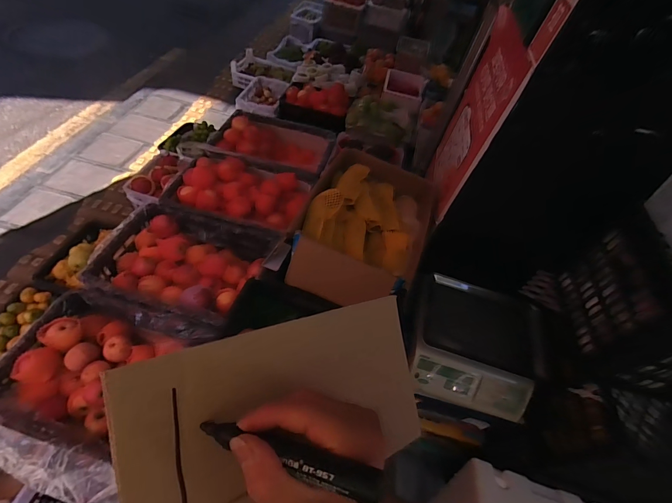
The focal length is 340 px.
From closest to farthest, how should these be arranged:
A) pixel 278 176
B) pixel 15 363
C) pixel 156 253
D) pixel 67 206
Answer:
pixel 15 363 → pixel 156 253 → pixel 278 176 → pixel 67 206

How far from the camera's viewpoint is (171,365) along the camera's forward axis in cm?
22.2

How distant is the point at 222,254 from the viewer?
1112 mm

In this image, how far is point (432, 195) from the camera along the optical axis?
3.542 ft

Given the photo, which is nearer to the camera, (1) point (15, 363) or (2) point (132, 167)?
(1) point (15, 363)

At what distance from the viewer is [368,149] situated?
157.3 cm

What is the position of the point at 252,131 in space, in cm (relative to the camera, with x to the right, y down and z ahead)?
(-37.4, -53.3, 149.8)

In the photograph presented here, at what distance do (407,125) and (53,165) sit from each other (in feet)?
7.50

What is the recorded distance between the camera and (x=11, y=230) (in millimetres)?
1719

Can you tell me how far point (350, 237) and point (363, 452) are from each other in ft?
2.45

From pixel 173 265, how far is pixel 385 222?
26.64 inches

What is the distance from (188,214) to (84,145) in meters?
1.64

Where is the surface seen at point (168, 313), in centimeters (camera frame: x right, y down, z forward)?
(-45.3, 16.7, 91.2)

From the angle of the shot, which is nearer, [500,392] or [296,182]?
[500,392]

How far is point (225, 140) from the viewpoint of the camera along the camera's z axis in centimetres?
142.6

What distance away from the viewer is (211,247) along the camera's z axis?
3.861 feet

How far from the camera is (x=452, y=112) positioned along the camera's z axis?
1.19m

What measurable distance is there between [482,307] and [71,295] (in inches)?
47.24

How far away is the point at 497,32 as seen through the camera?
0.97m

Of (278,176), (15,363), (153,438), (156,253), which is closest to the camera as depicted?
(153,438)

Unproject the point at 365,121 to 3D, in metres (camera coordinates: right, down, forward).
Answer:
(0.208, -0.918, 2.372)

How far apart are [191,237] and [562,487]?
4.375ft

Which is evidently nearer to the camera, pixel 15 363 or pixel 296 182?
pixel 15 363
